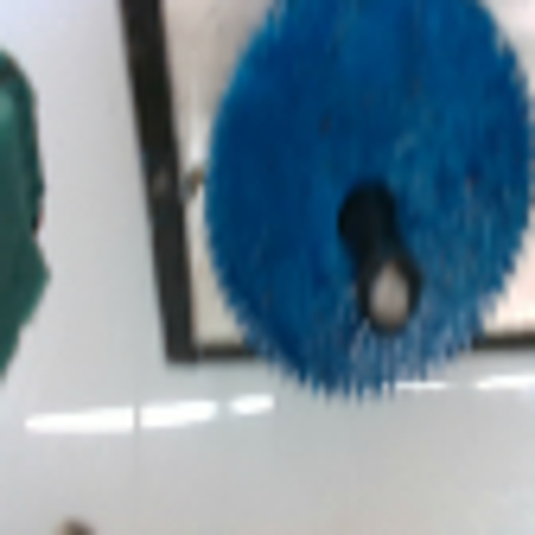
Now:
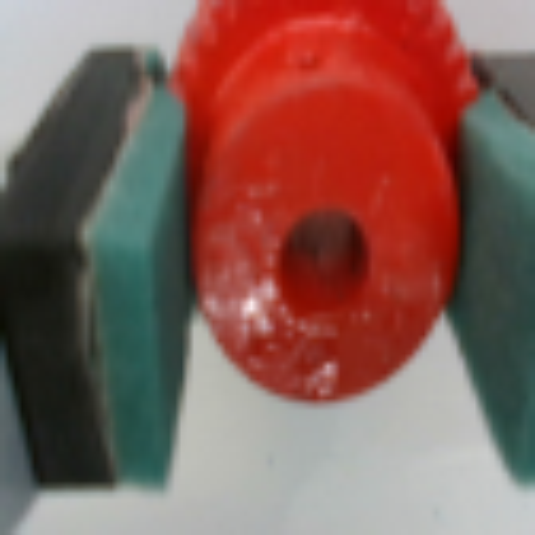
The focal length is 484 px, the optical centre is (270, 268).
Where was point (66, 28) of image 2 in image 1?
out of view
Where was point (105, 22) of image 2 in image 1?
out of view
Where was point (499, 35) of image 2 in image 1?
out of view
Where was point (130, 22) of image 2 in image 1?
out of view
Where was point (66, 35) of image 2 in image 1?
out of view
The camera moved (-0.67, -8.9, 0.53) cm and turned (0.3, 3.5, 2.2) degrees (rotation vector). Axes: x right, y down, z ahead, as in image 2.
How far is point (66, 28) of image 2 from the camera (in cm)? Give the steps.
In image 1: out of view, so can't triangulate
Depth ≈ 25.2 cm
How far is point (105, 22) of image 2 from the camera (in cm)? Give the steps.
In image 1: out of view, so can't triangulate
Depth ≈ 25.7 cm
